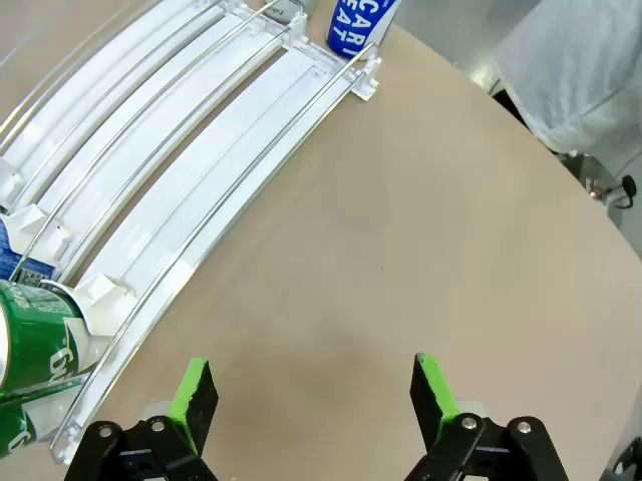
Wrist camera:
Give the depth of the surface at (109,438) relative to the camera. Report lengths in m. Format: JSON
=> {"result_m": 0.079}
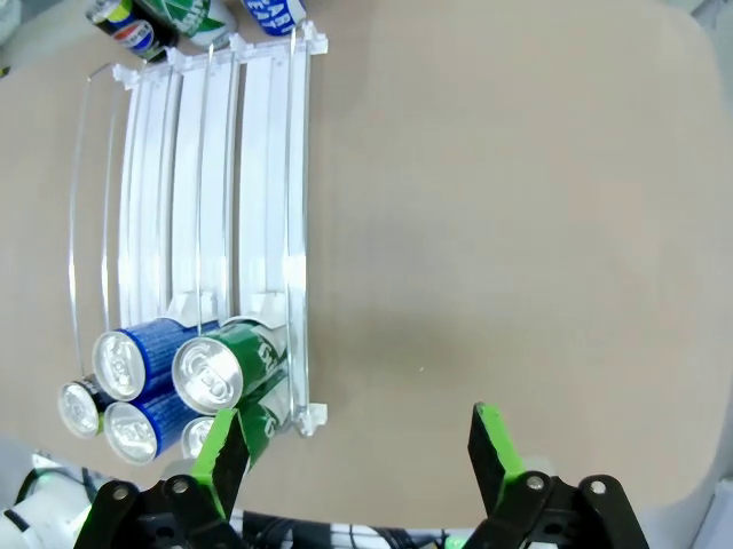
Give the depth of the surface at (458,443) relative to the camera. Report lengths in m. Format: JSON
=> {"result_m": 0.378}
